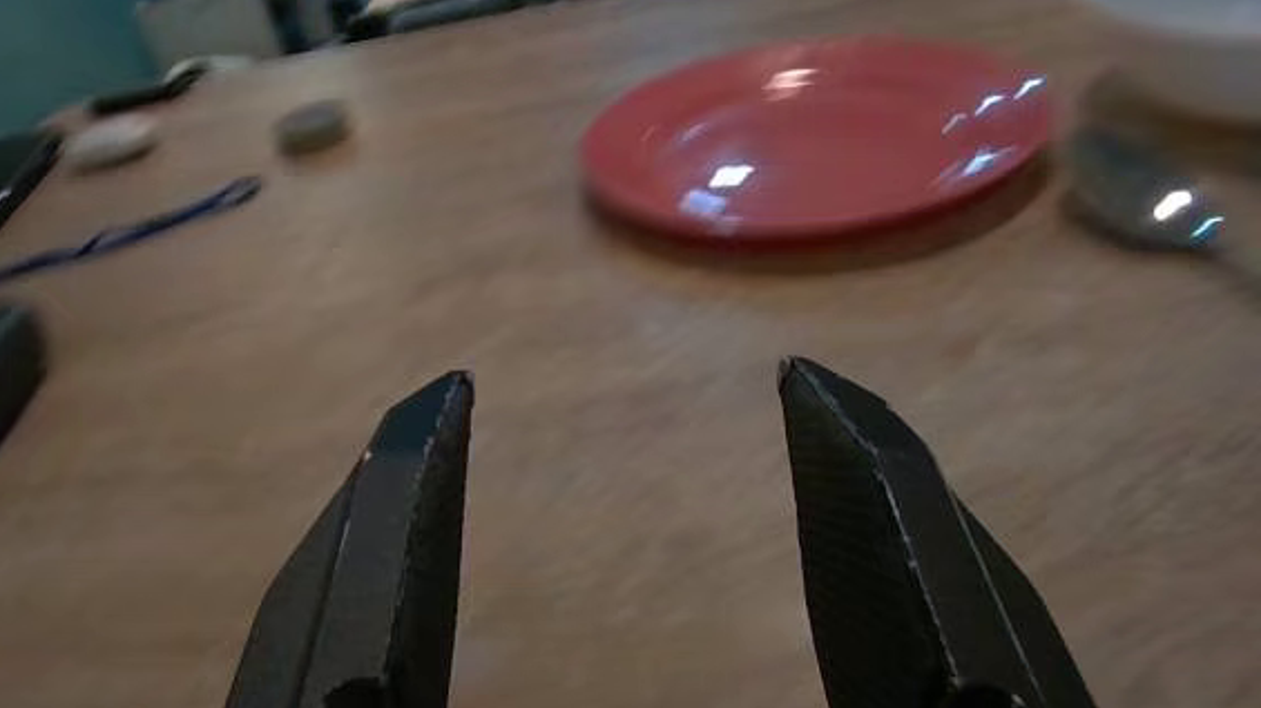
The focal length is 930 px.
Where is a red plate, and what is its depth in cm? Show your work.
Location: (793, 139)
Endpoints: (583, 160), (1050, 117)
Apparent span = √((1050 − 583)² + (160 − 117)²) = 469 px
True span ≈ 20.1 cm
Distance from the camera = focal length × true span / apparent span = 930 × 20.1 / 469 = 39.9 cm
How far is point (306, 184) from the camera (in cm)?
52.1
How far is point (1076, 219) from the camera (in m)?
0.335
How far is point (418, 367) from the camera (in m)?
0.333
